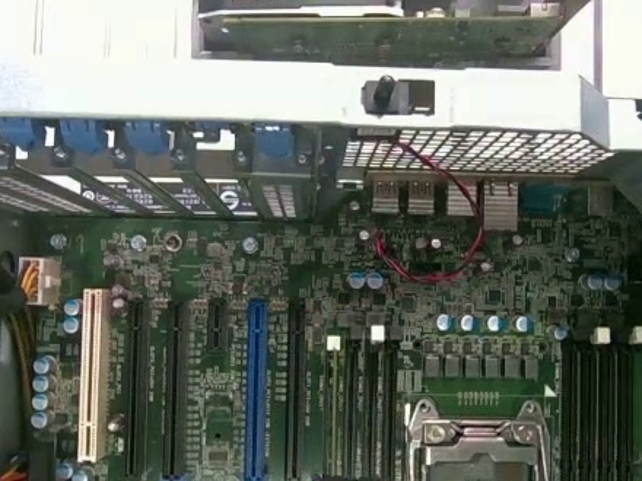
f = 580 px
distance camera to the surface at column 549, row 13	25 cm
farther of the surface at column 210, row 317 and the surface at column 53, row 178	The surface at column 210, row 317
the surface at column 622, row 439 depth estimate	29 cm
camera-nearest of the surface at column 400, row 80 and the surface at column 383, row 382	The surface at column 400, row 80
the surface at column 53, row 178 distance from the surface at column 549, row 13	22 cm
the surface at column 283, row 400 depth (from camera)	30 cm
